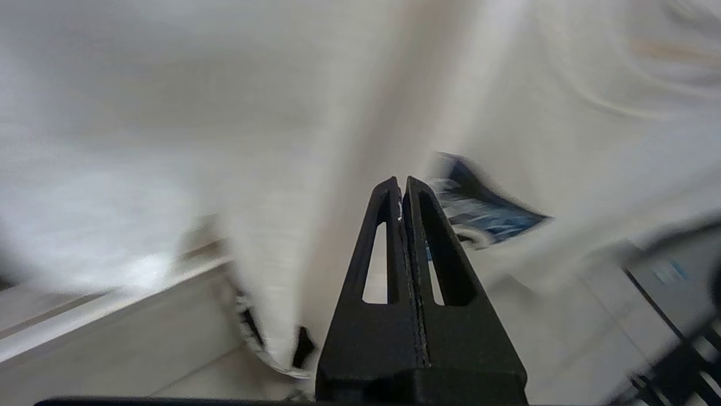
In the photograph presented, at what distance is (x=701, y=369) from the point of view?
1.480ft

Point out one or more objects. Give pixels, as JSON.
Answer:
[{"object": "garment", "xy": [320, 125]}]

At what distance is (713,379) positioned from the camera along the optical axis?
0.443 meters

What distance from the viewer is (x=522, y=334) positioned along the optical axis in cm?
118.8

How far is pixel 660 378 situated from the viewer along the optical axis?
0.450 metres

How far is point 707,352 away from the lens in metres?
0.459

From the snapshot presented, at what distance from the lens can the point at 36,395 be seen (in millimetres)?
986
